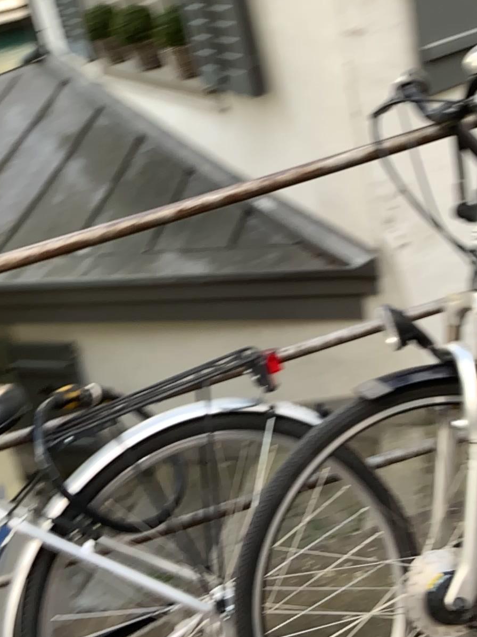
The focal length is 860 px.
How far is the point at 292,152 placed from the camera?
488 centimetres

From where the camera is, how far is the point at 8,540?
1434 mm

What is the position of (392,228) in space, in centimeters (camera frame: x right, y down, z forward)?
(80, -47, 441)

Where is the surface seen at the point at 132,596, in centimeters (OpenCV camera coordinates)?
(-18, 46, 147)

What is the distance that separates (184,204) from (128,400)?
0.34 m

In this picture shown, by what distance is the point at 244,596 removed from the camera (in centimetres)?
139

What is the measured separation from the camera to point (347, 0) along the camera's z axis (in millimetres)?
3927

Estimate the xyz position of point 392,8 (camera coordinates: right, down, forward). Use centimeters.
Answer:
(74, -148, 399)

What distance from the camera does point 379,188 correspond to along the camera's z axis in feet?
14.0

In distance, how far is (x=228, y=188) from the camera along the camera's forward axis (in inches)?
55.4

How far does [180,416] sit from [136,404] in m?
0.08

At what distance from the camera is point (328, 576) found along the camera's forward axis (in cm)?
162

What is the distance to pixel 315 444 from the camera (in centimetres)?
143

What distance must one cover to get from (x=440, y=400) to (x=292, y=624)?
1.93 feet

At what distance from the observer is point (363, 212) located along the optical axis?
4.49 meters
